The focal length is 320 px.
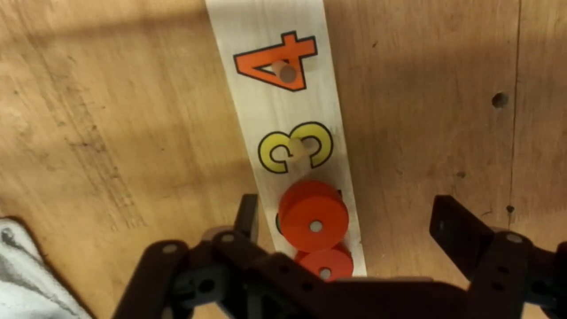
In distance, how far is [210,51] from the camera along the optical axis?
6.58 inches

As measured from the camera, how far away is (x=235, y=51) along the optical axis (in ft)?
0.519

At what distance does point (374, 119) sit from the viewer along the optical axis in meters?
0.188

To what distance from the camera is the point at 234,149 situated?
0.187 metres

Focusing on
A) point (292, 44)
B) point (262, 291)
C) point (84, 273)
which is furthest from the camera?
point (84, 273)

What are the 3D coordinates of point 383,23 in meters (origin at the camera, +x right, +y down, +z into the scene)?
(0.051, -0.072, 0.169)

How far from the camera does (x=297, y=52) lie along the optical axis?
0.526ft

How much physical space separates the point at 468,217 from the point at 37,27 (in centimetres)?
21.4

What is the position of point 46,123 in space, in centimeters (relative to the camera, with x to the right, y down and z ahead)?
(-12.7, -2.0, 17.4)

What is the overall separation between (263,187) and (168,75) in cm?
7.9

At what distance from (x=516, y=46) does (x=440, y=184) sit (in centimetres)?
8.7

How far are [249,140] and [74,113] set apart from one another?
3.70 inches

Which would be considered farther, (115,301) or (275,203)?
(115,301)

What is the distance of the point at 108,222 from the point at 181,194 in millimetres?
49

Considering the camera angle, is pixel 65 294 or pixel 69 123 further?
pixel 65 294

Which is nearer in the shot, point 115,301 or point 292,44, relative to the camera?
point 292,44

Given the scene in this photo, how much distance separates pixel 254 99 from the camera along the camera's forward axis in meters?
0.167

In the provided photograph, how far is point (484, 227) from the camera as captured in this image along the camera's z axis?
12.6cm

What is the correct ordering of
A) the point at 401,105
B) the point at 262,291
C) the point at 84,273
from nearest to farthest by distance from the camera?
the point at 262,291 → the point at 401,105 → the point at 84,273

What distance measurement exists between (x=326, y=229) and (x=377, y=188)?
5.1cm

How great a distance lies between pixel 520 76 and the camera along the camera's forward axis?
185 millimetres

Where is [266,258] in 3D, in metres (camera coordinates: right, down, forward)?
(-0.005, 0.029, 0.095)

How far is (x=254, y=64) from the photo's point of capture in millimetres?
161
